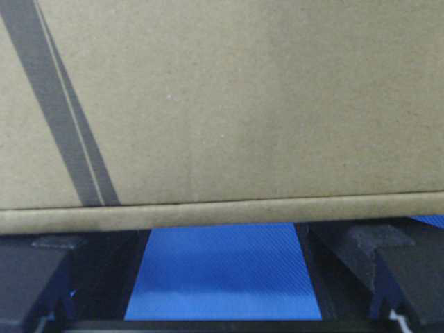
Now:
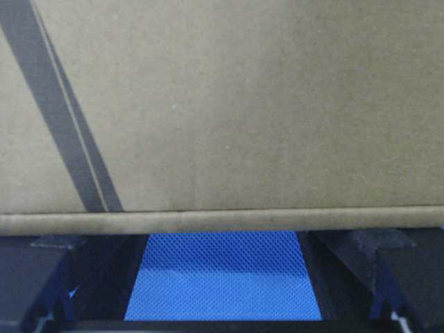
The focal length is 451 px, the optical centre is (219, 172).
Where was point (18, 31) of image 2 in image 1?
moved
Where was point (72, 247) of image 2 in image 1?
on the gripper
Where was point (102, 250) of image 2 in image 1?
on the gripper
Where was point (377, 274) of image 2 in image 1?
on the gripper
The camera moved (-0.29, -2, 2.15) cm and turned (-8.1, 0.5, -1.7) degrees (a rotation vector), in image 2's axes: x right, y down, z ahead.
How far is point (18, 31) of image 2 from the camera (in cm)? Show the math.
Same point in image 1: it moved, so can't triangulate
Estimated depth ≈ 7.1 cm
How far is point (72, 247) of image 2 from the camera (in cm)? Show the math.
Same point in image 1: it moves with the camera, so can't triangulate
Estimated depth ≈ 8.2 cm
